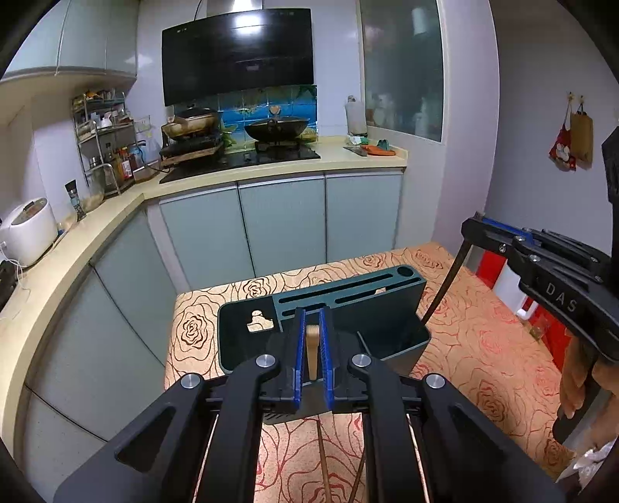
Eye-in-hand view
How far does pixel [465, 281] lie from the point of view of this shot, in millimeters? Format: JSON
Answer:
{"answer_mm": 452}
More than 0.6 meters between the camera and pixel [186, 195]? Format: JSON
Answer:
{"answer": true}
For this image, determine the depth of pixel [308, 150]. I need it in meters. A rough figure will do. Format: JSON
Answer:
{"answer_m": 1.12}
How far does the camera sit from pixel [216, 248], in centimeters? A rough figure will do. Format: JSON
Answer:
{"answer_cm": 105}
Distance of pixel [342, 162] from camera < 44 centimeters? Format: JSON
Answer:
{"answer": false}
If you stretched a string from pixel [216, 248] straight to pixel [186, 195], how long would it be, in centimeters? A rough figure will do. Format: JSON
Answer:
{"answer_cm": 29}
